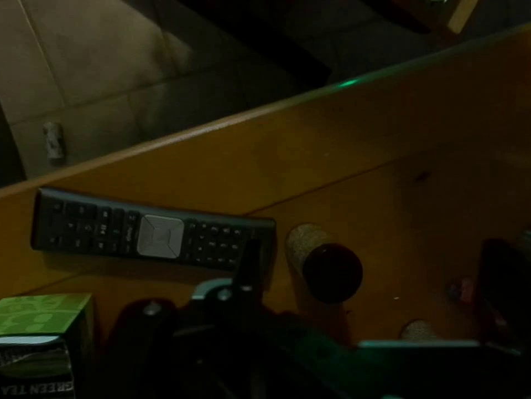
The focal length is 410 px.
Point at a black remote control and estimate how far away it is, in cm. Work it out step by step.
Location: (84, 225)
Edge pixels: (34, 217), (274, 244)
Apparent span = √((274 - 34)² + (244 - 217)²) = 242 px
True span ≈ 19.2 cm
Depth = focal length · true span / apparent span = 410 · 19.2 / 242 = 32.5 cm
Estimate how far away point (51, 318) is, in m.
0.292
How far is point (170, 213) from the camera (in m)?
0.342
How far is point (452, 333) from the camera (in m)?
0.449
